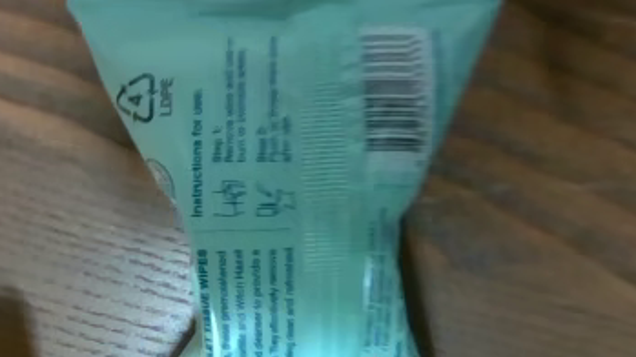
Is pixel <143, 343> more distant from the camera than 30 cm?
No

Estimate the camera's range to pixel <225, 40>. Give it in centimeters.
About 11.4 cm

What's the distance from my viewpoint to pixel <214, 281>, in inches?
About 4.2 in

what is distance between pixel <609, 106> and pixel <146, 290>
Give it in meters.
About 0.127 m

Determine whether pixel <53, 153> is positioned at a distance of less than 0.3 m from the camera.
Yes

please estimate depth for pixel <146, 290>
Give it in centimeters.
About 15.4 cm

